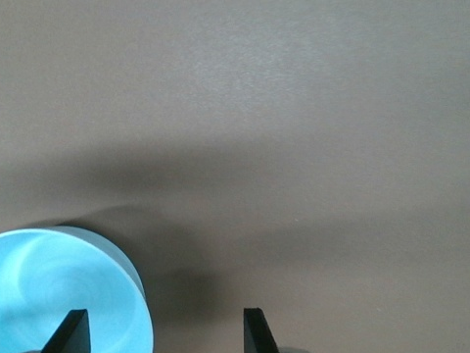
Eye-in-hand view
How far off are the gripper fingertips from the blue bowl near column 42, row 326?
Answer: 12.3 cm
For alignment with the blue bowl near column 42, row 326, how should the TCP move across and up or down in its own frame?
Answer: left by 8.6 cm / down by 3.9 cm
